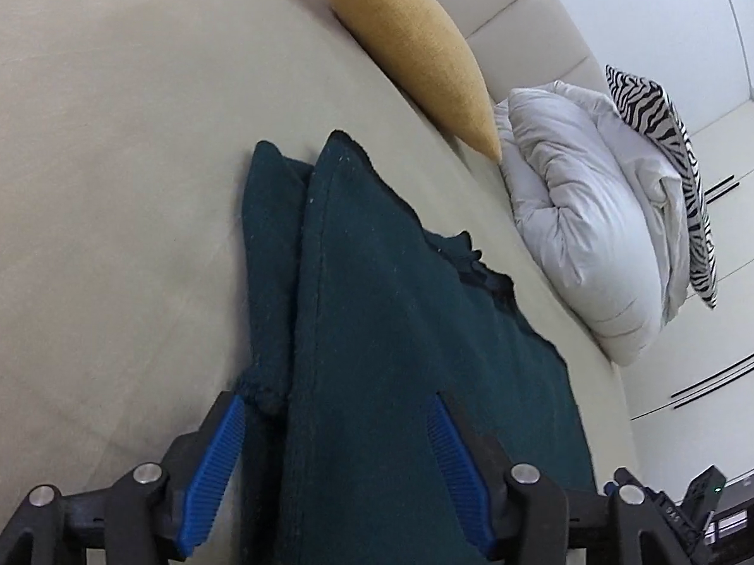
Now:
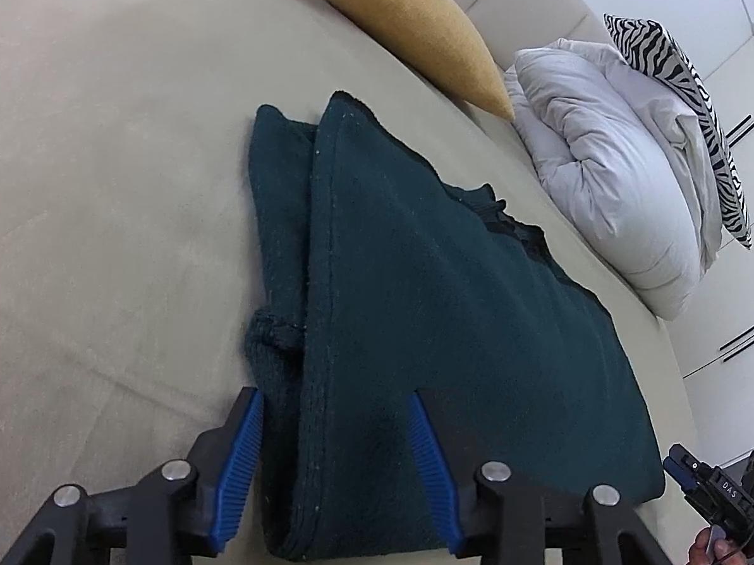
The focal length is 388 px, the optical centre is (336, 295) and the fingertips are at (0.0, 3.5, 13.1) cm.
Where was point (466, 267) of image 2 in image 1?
[438, 325]
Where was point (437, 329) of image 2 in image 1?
[406, 392]
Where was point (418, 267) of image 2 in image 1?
[394, 328]
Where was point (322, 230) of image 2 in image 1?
[309, 291]
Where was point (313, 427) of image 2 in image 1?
[293, 495]
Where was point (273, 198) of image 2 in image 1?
[265, 248]
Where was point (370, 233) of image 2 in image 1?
[354, 293]
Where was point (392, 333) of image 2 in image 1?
[365, 397]
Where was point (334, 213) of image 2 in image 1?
[322, 272]
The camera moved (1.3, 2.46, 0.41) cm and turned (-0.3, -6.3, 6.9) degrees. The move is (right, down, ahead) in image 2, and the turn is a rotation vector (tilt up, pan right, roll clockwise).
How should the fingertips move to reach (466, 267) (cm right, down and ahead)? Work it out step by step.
In image 1: (438, 325)
Lens distortion: small
Corrected for the turn = (438, 325) rotated by (0.3, 6.3, -6.9) degrees = (488, 308)
Disparity in y = 308 - 267 = 41 px
Pixels from centre = 308 - 295 = 13 px
Depth = (focal length × move down - pixels from centre × move ahead) / disparity = (388 × 2.46 - 13 × 0.41) / 41 = (954.48 - 5.33) / 41 = 949.15 / 41 = 23.1 cm
Right of the camera ≈ 8.1 cm
Down from the camera ≈ -1.8 cm
Offset = (right, down, depth) - fingertips = (8.1, -1.8, 23.1) - (0.0, 3.5, 13.1) = (8.1, -5.3, 10.0) cm
Between the fingers? no
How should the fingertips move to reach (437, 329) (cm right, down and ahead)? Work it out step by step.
In image 1: (406, 392)
Lens distortion: small
Corrected for the turn = (406, 392) rotated by (0.3, 6.3, -6.9) degrees = (462, 381)
Disparity in y = 381 - 329 = 52 px
Pixels from centre = 381 - 295 = 86 px
Depth = (focal length × move down - pixels from centre × move ahead) / disparity = (388 × 2.46 - 86 × 0.41) / 52 = (954.48 - 35.26) / 52 = 919.22 / 52 = 17.7 cm
Right of the camera = (x - centre x) × depth / focal length = (437 - 336) × 17.7 / 388 = 4.6 cm
Down from the camera = (y - centre y) × depth / focal length = (329 - 295) × 17.7 / 388 = 1.6 cm
Offset = (right, down, depth) - fingertips = (4.6, 1.6, 17.7) - (0.0, 3.5, 13.1) = (4.6, -1.9, 4.6) cm
Between the fingers? no
